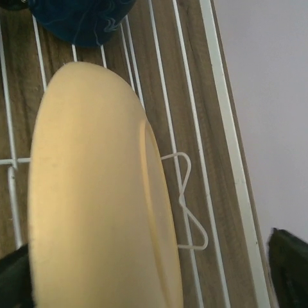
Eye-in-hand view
[INFO] lateral correction for the plate @ x=96, y=193: left
[INFO] the plate @ x=96, y=193 vertical offset from gripper line, tool frame: 2.7 centimetres up
[INFO] the plate @ x=96, y=193 depth (from camera): 7.9 centimetres
